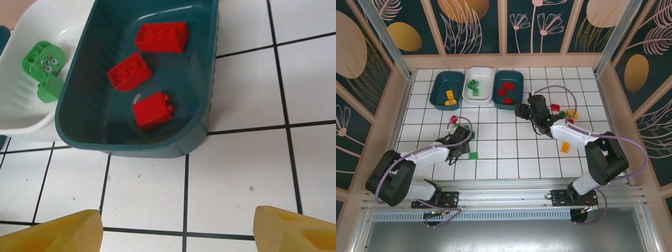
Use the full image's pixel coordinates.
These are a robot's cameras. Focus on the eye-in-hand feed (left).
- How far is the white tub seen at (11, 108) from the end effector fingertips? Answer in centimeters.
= 36.9
